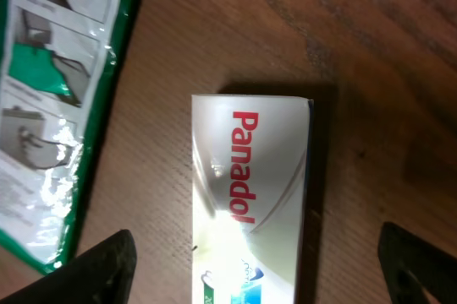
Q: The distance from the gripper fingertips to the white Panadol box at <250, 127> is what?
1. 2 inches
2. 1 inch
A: 1
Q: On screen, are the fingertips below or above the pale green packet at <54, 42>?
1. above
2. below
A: 2
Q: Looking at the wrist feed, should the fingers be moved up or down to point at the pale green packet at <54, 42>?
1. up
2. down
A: 1
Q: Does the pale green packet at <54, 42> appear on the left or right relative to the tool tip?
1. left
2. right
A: 1
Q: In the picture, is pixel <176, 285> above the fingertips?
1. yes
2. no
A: 2
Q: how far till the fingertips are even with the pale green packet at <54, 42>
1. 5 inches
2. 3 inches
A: 2
